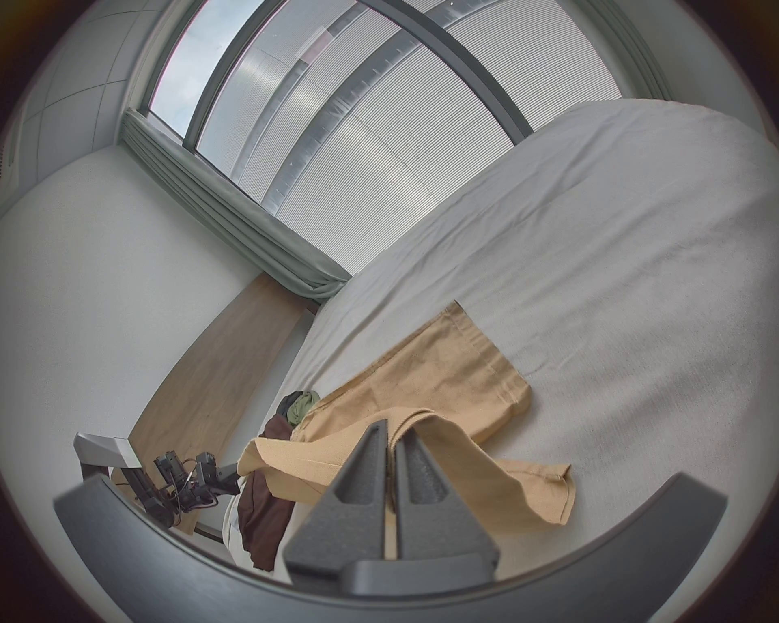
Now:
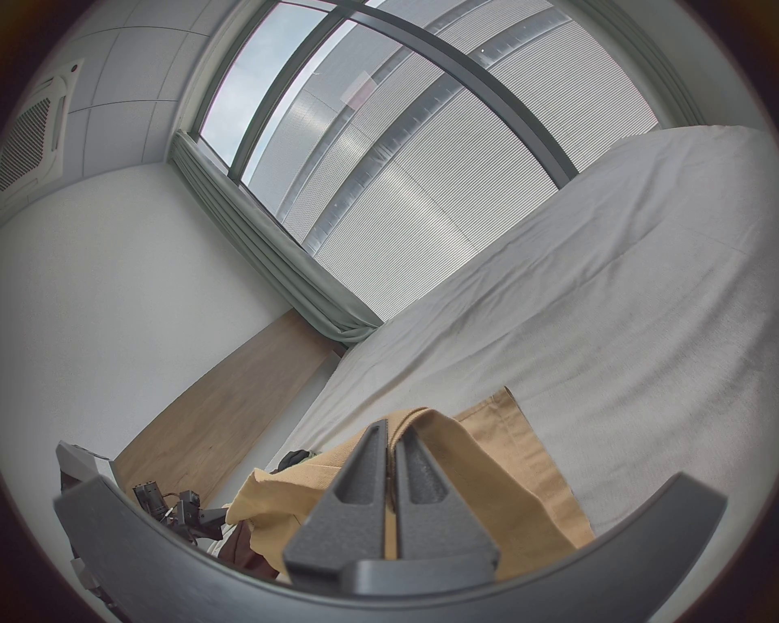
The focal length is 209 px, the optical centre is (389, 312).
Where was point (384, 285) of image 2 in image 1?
[351, 240]
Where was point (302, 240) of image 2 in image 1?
[261, 199]
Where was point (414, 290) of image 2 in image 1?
[379, 243]
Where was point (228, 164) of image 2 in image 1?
[181, 135]
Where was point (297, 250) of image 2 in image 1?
[261, 212]
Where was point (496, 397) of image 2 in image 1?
[449, 308]
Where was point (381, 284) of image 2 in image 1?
[347, 239]
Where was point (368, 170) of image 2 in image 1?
[325, 124]
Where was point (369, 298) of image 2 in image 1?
[337, 254]
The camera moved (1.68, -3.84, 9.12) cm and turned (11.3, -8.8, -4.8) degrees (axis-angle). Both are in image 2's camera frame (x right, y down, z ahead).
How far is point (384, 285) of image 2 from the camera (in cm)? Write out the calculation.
In image 1: (351, 240)
Lens distortion: small
With the camera's turn undone = (351, 240) rotated by (-11.3, 8.8, 4.8) degrees = (389, 283)
Shift in x = 389 - 384 = 5 px, too small to triangulate
Depth ~ 125.2 cm
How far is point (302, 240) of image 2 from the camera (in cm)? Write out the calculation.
In image 1: (261, 199)
Lens distortion: too large to triangulate
Depth ~ 130.4 cm
